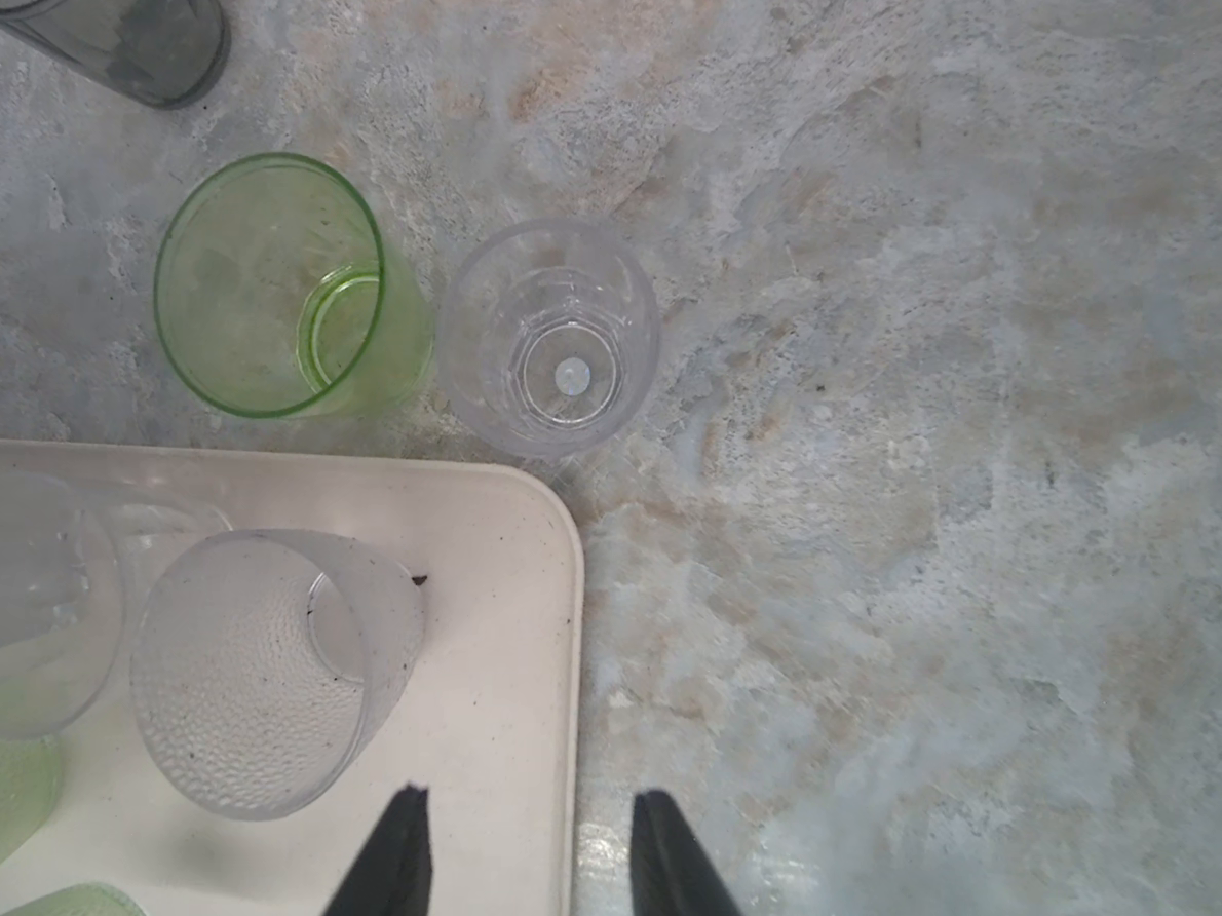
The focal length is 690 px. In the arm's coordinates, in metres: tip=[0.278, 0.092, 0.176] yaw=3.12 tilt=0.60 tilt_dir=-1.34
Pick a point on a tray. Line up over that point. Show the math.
Tray: pixel (230, 886)
Going straight down, the gripper lands at: (600, 630)
Error right in the image ≈ -0.146 m
Error up in the image ≈ -0.094 m
Image right, in the arm's axes = (cos(yaw), sin(yaw)) = (cos(3.12), sin(3.12)) = (-1.000, 0.022)
Image up, in the arm's axes = (-sin(yaw), cos(yaw)) = (-0.022, -1.000)
Move = error right · image right + error up · image up = -0.146 · (-1.000, 0.022) + (-0.094) · (-0.022, -1.000) = (0.148, 0.091) m
New position = tip + move = (0.278, 0.092) + (0.148, 0.091) = (0.426, 0.183) m
Length of the move = √(0.148² + 0.091²) = 0.174 m
Lined up already (within 0.02 m)? 0.174 ≥ 0.02, so no
